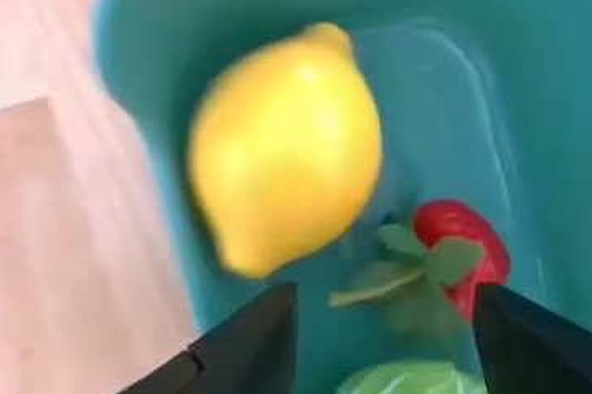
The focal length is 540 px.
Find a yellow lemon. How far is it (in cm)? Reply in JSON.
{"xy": [284, 154], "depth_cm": 10.9}
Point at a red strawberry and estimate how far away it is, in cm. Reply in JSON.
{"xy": [446, 218], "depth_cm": 13.7}
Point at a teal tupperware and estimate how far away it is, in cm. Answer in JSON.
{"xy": [508, 15], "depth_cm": 13.4}
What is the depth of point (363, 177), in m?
0.114
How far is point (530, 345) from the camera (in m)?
0.081
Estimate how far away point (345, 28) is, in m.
0.142
